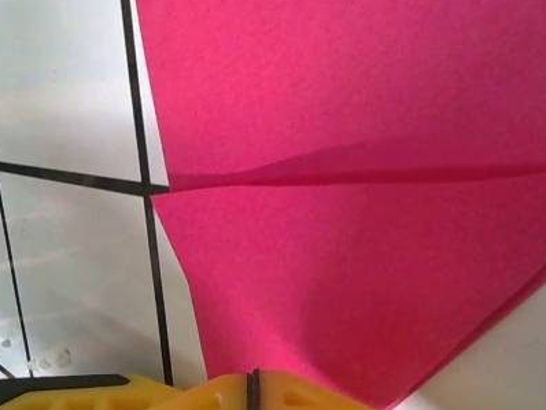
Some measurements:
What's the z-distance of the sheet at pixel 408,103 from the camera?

around 8.5 cm

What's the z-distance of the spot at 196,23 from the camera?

around 11.2 cm

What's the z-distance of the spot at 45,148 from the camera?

around 17.0 cm

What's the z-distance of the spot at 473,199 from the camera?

around 8.1 cm

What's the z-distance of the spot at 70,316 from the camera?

around 18.4 cm

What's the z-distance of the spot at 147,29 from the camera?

around 12.3 cm

